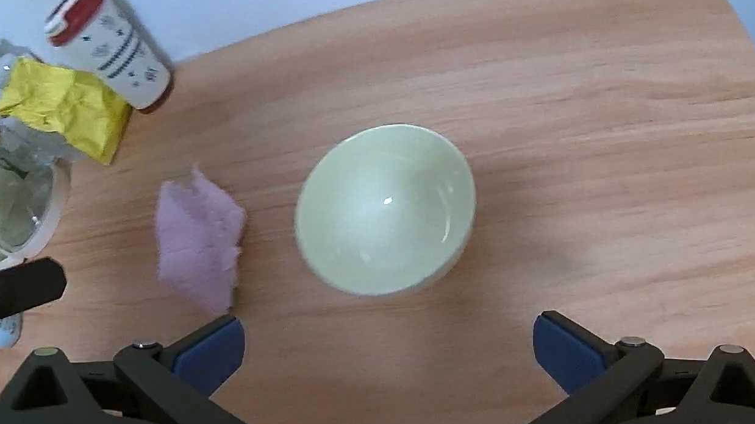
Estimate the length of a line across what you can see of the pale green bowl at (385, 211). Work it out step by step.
Real size ≈ 11.0 cm
Opposite edges: (374, 127), (396, 293)
Size in pixels = √((396 - 374)² + (293 - 127)²) = 167 px
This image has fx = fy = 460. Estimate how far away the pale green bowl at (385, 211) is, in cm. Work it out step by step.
Depth = focal length × real size / size in pixels = 460 × 11.0 / 167 = 30.3 cm
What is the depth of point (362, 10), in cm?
46.6
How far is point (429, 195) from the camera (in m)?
0.307
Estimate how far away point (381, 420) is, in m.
0.300
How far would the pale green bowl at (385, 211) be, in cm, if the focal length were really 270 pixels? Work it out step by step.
Depth = focal length × real size / size in pixels = 270 × 11.0 / 167 = 17.8 cm
